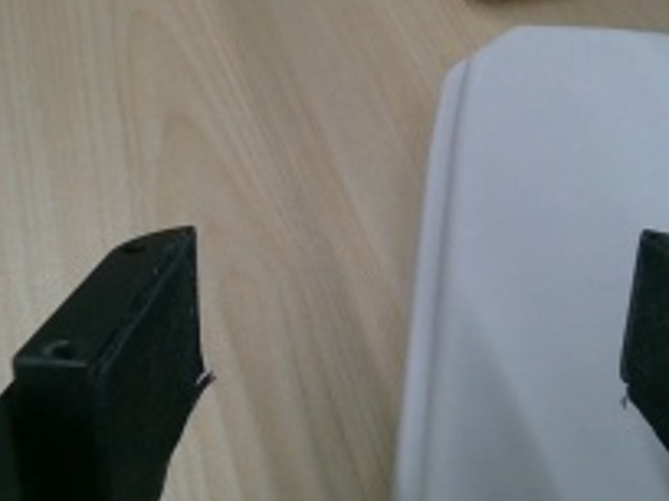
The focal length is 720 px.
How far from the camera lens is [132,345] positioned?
7.4 centimetres

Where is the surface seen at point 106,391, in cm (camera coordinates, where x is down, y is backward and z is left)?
(1.3, -6.7, 2.1)

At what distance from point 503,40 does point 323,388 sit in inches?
3.78

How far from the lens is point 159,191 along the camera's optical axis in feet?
0.629

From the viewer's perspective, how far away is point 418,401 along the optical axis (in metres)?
0.146

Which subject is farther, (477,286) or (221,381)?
(221,381)

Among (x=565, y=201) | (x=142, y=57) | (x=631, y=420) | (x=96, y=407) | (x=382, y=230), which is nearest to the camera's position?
(x=96, y=407)

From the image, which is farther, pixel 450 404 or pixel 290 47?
pixel 290 47

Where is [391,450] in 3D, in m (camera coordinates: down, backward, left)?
(0.044, -0.160, -0.013)

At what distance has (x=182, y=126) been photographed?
20.1cm

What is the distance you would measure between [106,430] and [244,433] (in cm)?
9.8

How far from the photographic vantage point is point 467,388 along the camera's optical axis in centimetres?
13.8

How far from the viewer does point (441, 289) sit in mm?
149

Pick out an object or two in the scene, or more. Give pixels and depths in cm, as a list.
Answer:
- lid [536,296]: 14.6 cm

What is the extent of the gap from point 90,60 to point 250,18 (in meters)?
0.050

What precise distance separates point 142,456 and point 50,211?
0.129 meters

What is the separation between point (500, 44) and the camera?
0.176 meters

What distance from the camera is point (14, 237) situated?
0.187 meters
